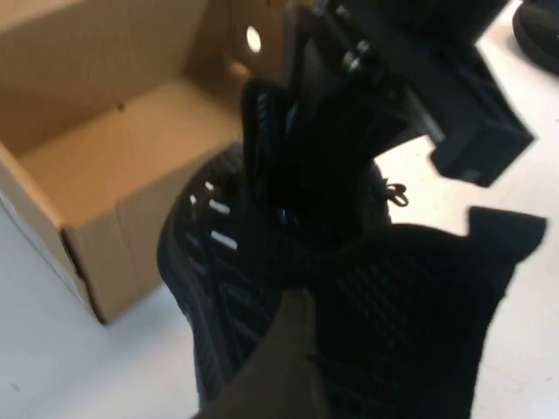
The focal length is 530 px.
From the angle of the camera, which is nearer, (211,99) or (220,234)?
(220,234)

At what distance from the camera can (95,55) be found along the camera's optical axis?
515mm

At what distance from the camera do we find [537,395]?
406mm

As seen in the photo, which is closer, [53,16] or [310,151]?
[310,151]

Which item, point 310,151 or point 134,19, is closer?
point 310,151

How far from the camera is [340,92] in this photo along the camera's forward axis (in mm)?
182

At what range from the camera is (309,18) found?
18.9cm

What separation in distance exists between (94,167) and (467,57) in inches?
16.76

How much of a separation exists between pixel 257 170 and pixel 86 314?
0.286 m

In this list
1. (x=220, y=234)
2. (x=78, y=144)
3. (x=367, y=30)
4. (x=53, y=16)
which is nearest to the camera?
(x=367, y=30)

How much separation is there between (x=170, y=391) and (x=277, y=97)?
277mm

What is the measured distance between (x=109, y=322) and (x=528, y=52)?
1.968 feet

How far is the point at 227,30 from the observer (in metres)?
0.618

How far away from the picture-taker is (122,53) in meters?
0.536

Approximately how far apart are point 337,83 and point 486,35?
0.616 meters

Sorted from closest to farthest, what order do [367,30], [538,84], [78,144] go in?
[367,30] < [78,144] < [538,84]

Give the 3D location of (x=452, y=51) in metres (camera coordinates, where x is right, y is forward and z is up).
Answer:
(0.053, 0.161, 0.051)

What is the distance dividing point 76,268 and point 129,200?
0.196ft

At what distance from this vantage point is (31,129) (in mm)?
512

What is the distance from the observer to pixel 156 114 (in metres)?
0.567

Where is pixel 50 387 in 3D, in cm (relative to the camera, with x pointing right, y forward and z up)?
(-16.6, 39.3, -12.2)

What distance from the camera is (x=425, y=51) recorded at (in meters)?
0.159

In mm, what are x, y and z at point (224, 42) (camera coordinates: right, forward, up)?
(-62, 626, 211)
